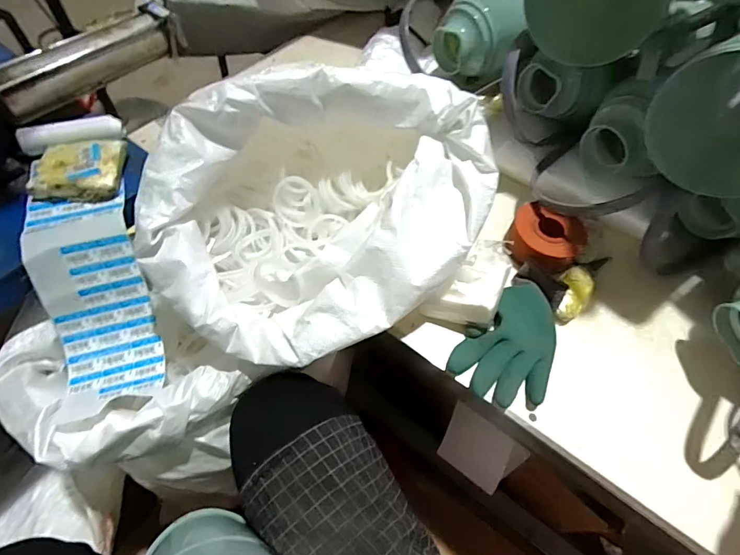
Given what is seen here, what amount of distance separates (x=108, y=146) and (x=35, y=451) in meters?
0.374

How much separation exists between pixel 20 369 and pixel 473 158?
0.593m

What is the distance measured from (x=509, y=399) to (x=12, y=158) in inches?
27.82

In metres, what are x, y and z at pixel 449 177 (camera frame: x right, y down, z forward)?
(0.096, -0.121, 0.493)

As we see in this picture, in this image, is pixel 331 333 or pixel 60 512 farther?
pixel 60 512

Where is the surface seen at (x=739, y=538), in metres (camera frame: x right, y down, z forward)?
(0.383, 0.271, 0.424)

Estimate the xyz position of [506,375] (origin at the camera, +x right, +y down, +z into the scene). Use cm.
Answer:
(16.3, 11.6, 48.5)

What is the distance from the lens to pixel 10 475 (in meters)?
0.877

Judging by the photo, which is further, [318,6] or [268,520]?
[318,6]

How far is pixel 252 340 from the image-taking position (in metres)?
0.458

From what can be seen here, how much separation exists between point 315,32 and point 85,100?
1.644 feet

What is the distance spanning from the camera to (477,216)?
0.463 meters

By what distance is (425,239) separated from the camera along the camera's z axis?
1.482ft

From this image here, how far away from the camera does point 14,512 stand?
68.1 cm

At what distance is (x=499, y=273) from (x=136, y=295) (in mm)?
473

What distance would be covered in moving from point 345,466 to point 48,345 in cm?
42.6

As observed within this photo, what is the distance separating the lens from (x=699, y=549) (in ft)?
1.368

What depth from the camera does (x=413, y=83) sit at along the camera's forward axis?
1.568 feet

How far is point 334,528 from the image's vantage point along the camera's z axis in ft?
1.242

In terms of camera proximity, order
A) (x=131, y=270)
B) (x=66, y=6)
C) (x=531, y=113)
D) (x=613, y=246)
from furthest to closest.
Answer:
1. (x=66, y=6)
2. (x=531, y=113)
3. (x=613, y=246)
4. (x=131, y=270)

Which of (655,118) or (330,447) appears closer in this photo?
(330,447)

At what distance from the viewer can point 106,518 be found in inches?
23.08

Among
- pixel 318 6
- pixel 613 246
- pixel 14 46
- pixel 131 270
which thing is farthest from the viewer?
pixel 14 46
